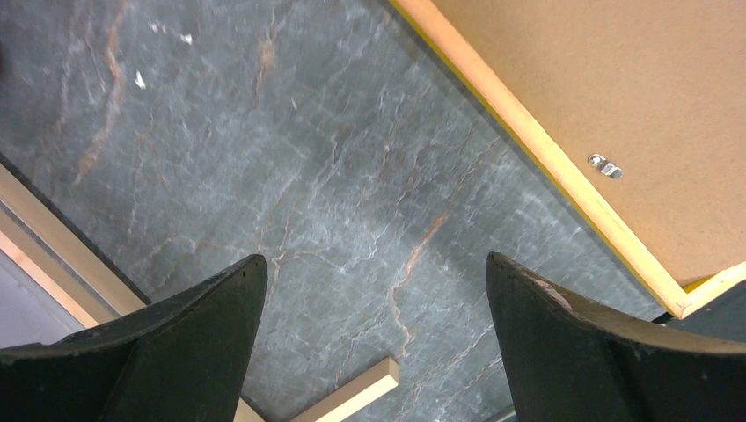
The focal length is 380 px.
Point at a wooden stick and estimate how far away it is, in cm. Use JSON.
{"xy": [376, 381], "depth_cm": 29.3}
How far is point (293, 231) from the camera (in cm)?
29.1
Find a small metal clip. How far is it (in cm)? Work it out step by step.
Pixel: (607, 167)
Opposite edges: (590, 156), (620, 177)
Size in the image = sqrt((620 - 590)^2 + (177 - 156)^2) = 37 px
True size: about 2.5 cm
Depth = focal length * true size / size in the image = 380 * 2.5 / 37 = 25.7 cm
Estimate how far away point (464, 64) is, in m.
0.234
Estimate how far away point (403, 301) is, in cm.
29.9
